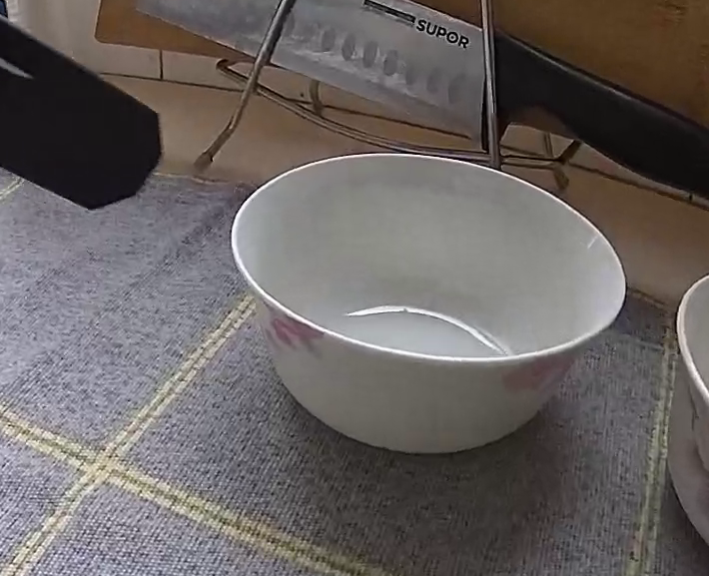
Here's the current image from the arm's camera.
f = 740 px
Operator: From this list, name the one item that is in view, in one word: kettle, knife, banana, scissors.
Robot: Knife
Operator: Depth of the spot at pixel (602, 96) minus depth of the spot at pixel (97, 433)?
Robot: 56 mm.
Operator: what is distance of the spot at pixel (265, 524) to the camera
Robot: 185 mm.
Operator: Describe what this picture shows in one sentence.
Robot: A white bowl with pink floral decoration sits on a grey cloth with yellow lines, with a large knife and a metal rack behind it, part of another bowl at the right and a black gripper finger at the left.
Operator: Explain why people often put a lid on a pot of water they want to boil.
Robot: A lid traps heat and steam, so the water boils sooner.
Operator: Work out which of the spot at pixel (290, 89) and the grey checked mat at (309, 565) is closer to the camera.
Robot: The grey checked mat at (309, 565).
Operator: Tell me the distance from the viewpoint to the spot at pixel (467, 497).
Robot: 197 mm.
